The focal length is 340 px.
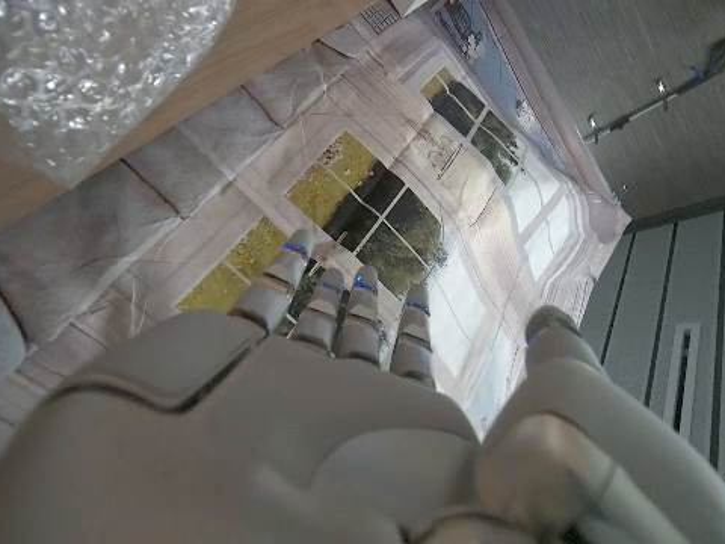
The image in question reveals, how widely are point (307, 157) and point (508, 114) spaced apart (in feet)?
1.966

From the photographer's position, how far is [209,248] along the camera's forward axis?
43.1 centimetres

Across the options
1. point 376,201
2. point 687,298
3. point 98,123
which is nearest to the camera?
point 98,123

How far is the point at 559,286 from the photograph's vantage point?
2.722ft

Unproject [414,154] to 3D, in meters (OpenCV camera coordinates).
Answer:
(0.089, -0.181, 0.568)

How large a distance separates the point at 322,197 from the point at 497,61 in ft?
2.138

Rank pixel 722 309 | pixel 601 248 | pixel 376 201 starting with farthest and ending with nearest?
pixel 722 309
pixel 601 248
pixel 376 201

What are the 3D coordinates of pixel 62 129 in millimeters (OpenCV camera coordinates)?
(-132, -58, 157)

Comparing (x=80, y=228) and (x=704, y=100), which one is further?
(x=704, y=100)

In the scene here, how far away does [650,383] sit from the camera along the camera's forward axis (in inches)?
49.72

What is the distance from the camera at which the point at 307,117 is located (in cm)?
52.2

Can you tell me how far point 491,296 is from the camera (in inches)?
26.12

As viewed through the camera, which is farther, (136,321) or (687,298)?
(687,298)

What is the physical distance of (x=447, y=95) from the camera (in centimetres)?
67.6

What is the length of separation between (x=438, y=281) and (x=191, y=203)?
36.7 cm

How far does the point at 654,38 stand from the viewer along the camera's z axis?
1.419 metres

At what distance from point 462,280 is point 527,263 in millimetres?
251

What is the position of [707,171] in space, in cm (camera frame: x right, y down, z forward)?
(169.0, -45.3, 157.8)

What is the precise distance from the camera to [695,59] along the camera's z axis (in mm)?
1381

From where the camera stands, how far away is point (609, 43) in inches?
59.64

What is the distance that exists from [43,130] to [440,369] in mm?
512

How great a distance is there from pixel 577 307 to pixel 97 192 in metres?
0.978

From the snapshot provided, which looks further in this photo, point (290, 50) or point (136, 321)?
point (290, 50)
